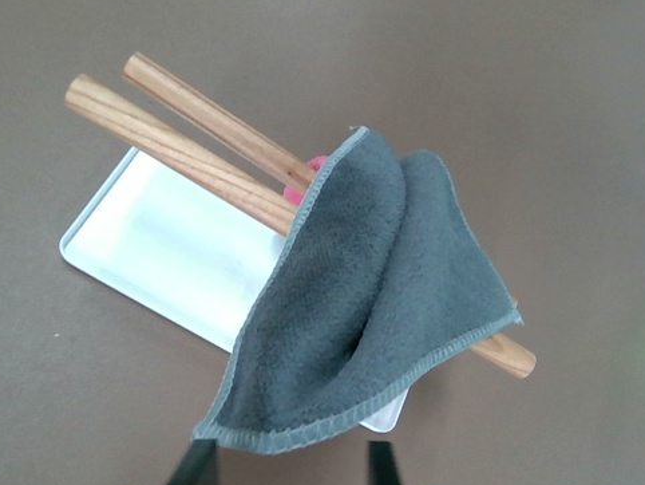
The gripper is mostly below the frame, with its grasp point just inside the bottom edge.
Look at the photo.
**Question:** I need to line up with the rods at (169, 141). How far sideways in mm? Return JSON. Positive means right.
**Answer:** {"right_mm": -53}

**Question:** How far forward must the end effector still travel before its fingertips draw level with the towel at (360, 292) in mm? Return JSON.
**Answer:** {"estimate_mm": 35}

**Question:** For alignment with the towel at (360, 292), how should the TCP move across and up or down in its own frame in mm? Return JSON. Use signs: + is right and down.
**Answer:** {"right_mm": 23, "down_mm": -51}

**Question:** vertical distance from gripper axis to the rods at (169, 141) (tool frame) in mm? Return JSON. Use signs: + is down.
**Answer:** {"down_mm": -110}

